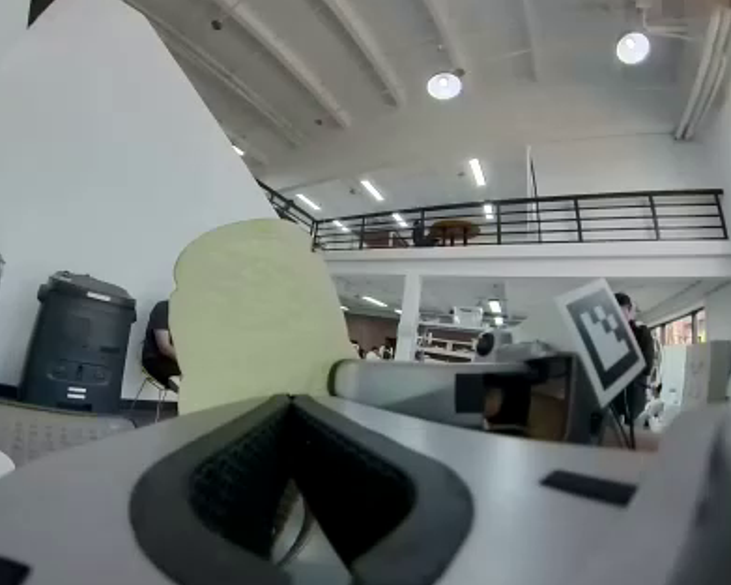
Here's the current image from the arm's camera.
What's the distance to the point at 445,161 from the camera position? [meters] Number only.
6.14
Say the depth of the point at 19,281. [meters] Number only.
1.03
When you look at this picture and think about how far things are from the camera, which would you say is nearer, the point at 103,111 or the point at 445,228?
point at 103,111
Does the camera see the point at 19,328 from a shorter distance than the point at 470,199? (yes/no)
yes
What distance separates the point at 350,6 from the camera? [meters] Number only.
3.78
